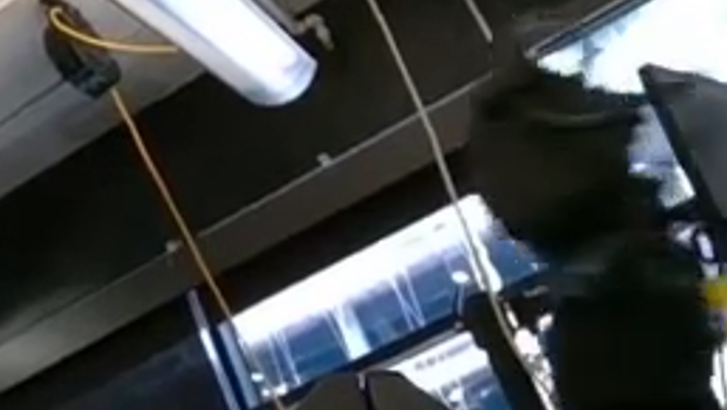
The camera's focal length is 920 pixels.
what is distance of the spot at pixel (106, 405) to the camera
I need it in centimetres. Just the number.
324.9
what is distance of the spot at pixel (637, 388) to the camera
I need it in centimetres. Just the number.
36.2
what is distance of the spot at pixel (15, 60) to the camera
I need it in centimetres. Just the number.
278.2
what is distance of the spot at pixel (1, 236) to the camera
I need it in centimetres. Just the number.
331.8
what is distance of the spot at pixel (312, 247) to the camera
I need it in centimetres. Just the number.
321.9
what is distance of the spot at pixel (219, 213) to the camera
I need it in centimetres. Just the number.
315.6
